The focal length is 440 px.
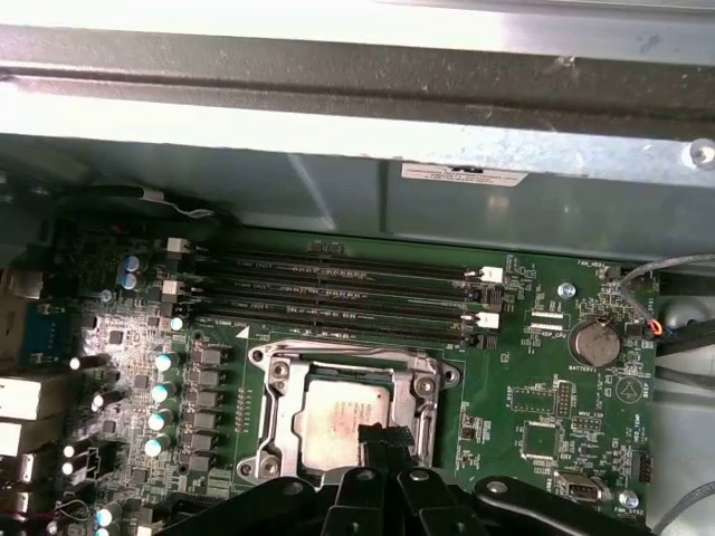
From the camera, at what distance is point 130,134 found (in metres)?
0.07

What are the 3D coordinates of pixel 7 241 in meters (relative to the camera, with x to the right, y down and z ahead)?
(-0.137, -0.013, 0.171)

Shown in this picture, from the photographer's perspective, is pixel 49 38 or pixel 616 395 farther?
pixel 616 395

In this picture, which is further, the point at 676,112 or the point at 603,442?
the point at 603,442

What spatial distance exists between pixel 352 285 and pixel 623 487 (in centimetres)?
15.9

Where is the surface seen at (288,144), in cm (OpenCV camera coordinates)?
(-1.1, -2.1, 7.2)

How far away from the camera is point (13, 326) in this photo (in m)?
0.21

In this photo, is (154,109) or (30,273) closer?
(154,109)

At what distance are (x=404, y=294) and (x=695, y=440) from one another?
6.39 inches

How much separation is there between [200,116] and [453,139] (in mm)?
42

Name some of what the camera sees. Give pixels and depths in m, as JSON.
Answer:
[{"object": "cpu cover", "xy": [279, 419], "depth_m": 0.210}, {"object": "case wall", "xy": [335, 112], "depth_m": 0.072}, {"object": "coin battery", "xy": [591, 342], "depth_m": 0.204}]

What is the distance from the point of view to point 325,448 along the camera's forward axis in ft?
0.68

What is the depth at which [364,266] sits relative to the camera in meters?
0.22

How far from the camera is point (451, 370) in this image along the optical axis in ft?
0.69

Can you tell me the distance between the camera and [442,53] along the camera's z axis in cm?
6.9

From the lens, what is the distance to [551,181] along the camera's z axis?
11.0cm

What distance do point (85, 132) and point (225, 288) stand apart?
15.2 cm

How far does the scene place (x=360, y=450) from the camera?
0.14 meters
